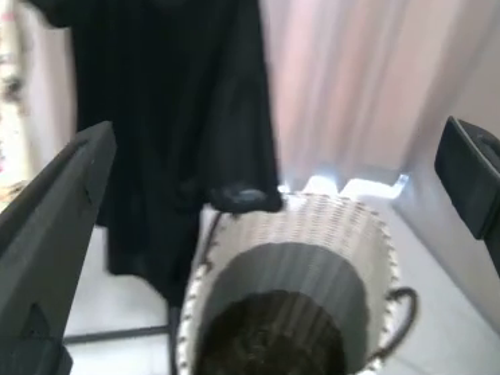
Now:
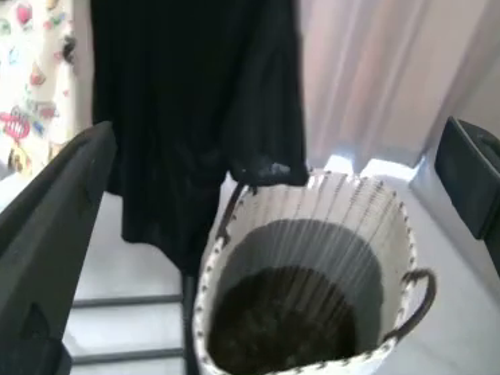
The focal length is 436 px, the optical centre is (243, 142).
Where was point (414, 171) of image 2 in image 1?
[396, 189]
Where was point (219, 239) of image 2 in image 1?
[202, 267]
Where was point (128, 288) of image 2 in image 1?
[112, 321]
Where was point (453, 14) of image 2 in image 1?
[423, 35]
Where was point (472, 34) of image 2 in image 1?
[443, 54]
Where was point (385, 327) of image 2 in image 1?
[370, 347]
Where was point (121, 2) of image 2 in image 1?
[96, 35]
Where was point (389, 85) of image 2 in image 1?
[366, 106]
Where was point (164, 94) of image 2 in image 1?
[141, 124]
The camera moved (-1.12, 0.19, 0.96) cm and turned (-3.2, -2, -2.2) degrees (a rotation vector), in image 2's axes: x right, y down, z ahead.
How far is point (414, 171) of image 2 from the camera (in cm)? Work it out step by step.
Match in image 1: (396, 189)
Lens distortion: small
Corrected for the turn = (396, 189) rotated by (3.2, 2, 2.2) degrees = (411, 171)
Shift in x = 411 - 414 = -3 px, too small to triangulate
Estimated depth ≈ 171.7 cm
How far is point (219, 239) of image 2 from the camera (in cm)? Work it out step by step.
Match in image 1: (202, 267)
Lens distortion: small
Corrected for the turn = (202, 267) rotated by (3.2, 2, 2.2) degrees = (214, 239)
Shift in x = 214 - 219 = -5 px, too small to triangulate
Estimated depth ≈ 70.5 cm
